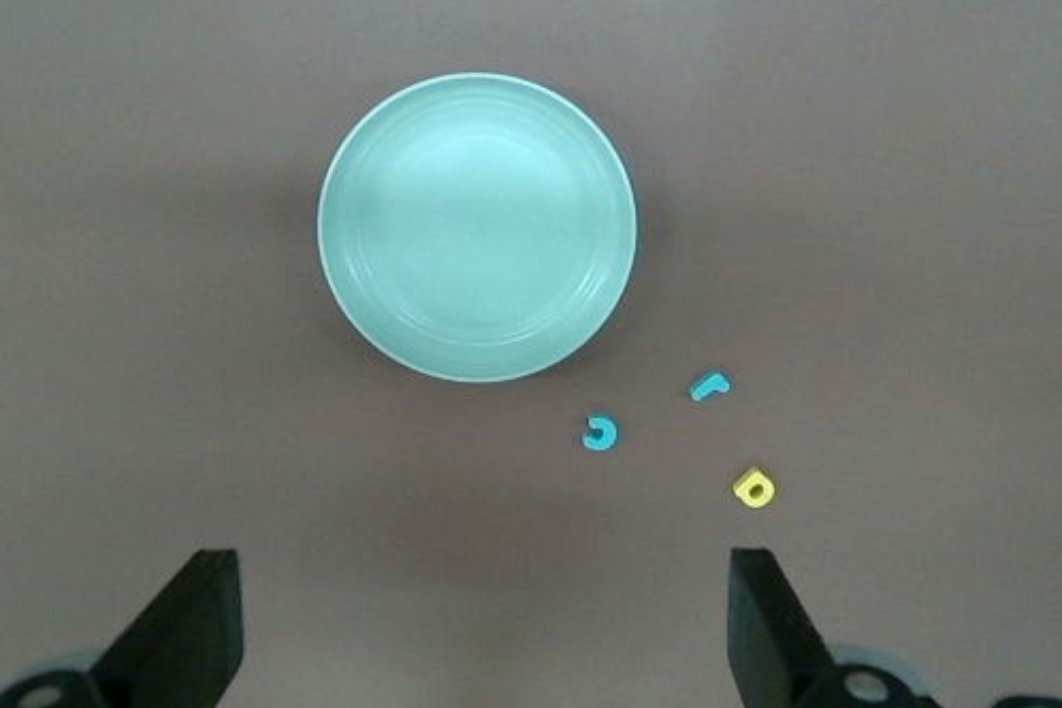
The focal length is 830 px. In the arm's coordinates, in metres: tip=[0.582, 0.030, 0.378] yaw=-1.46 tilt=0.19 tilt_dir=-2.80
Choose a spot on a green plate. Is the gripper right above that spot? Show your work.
Green plate: at (478, 214)
Going straight down, the gripper lands at: (497, 193)
Offset right in the image ~ -0.011 m
Offset up in the image ~ -0.013 m
Image right, in the arm's axes = (cos(yaw), sin(yaw)) = (cos(-1.46), sin(-1.46)) = (0.111, -0.994)
Image up, in the arm's axes = (-sin(yaw), cos(yaw)) = (0.994, 0.111)
Move = offset right * image right + offset up * image up = -0.011 * (0.111, -0.994) + (-0.013) * (0.994, 0.111) = (-0.014, 0.009) m
New position = tip + move = (0.582, 0.030) + (-0.014, 0.009) = (0.568, 0.039) m
Length of the move = sqrt((-0.014)**2 + 0.009**2) = 0.017 m
Lined up (within 0.02 m)? 0.017 < 0.02, so yes
